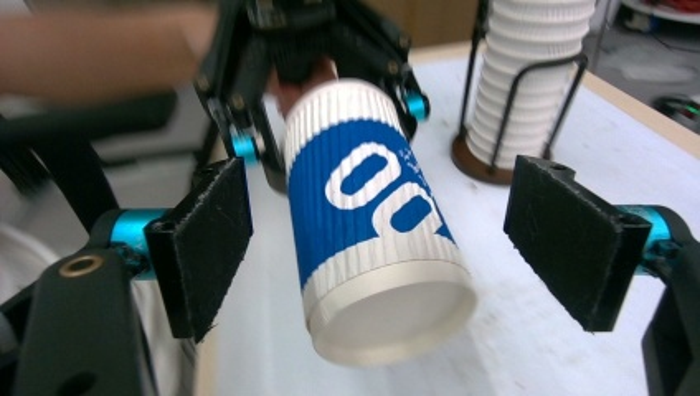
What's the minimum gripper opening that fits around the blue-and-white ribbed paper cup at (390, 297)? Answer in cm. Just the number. 5
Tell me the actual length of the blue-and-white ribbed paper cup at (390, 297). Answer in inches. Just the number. 4
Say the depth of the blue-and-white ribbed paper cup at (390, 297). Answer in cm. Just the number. 10
